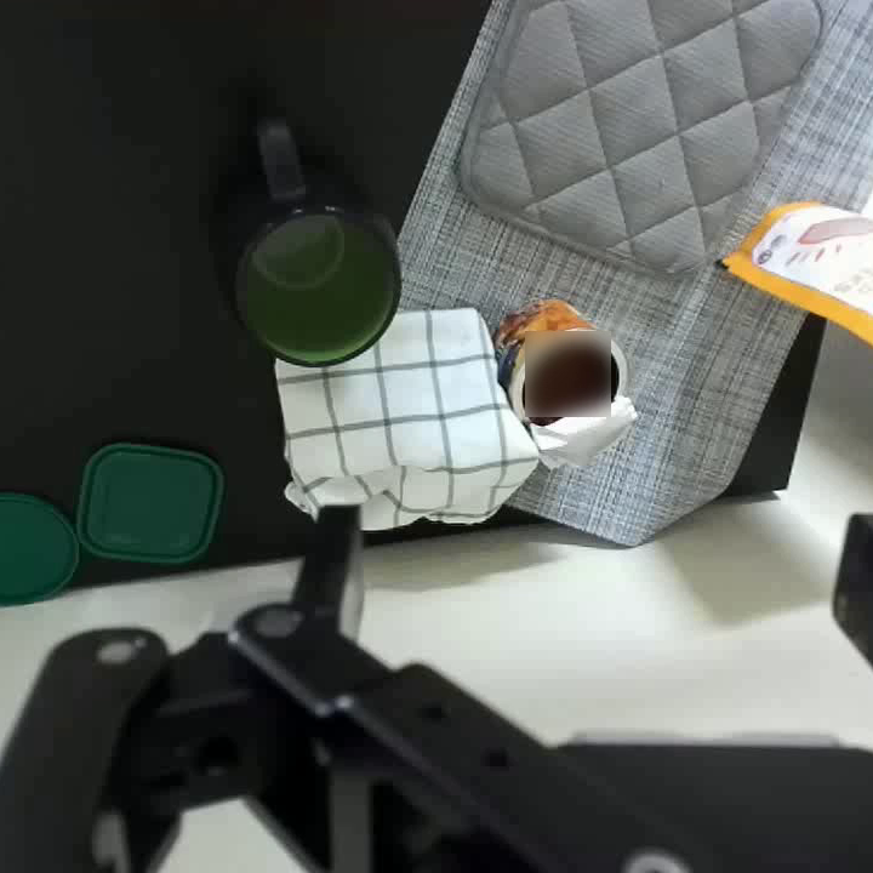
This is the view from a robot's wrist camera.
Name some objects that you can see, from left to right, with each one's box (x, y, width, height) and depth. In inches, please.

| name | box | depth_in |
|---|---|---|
| green square lid | [78, 444, 145, 120] | 24.4 |
| black mug | [222, 119, 178, 247] | 18.5 |
| checkered cloth | [275, 309, 263, 221] | 23.1 |
| gray quilted potholder | [461, 0, 366, 274] | 22.7 |

